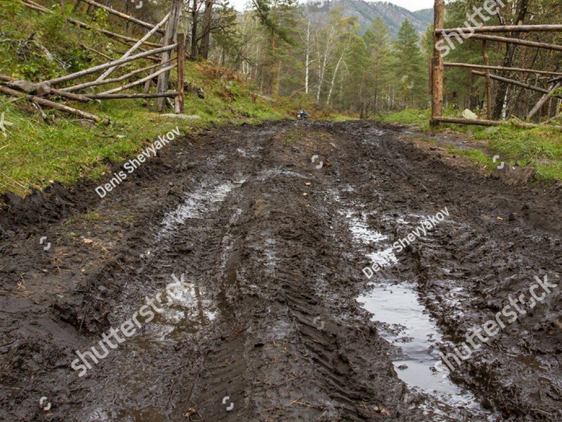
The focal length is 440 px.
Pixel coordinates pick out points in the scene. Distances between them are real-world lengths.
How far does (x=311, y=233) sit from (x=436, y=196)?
225cm

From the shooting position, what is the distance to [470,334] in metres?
2.90

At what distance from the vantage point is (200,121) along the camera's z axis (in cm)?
1136

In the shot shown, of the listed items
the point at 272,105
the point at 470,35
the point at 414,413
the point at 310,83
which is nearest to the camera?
the point at 414,413

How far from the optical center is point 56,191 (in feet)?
15.8

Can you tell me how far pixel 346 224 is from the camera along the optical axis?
4.92 meters

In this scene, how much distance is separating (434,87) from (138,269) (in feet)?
30.3

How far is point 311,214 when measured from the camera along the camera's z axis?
503cm

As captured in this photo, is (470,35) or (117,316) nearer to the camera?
(117,316)

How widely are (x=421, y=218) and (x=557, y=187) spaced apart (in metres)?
1.96

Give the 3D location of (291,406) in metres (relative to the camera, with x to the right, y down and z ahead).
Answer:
(0.05, 0.94, 2.19)

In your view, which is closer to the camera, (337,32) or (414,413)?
(414,413)

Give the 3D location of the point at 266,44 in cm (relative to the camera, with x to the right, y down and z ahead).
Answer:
(-113, -1353, 3511)

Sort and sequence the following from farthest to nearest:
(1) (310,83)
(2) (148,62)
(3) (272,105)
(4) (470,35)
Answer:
(1) (310,83)
(3) (272,105)
(2) (148,62)
(4) (470,35)

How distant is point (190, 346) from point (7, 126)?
15.6 feet

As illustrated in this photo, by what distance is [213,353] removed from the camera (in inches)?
109

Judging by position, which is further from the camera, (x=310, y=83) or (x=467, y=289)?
(x=310, y=83)

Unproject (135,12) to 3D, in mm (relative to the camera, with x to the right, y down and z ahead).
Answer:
(-6175, -8493, 18766)

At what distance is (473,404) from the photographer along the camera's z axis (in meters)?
2.37

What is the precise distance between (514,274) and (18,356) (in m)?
3.49

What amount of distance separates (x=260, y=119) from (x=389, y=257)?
524 inches

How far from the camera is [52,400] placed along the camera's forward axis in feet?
7.88

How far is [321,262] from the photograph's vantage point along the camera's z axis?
3904 millimetres
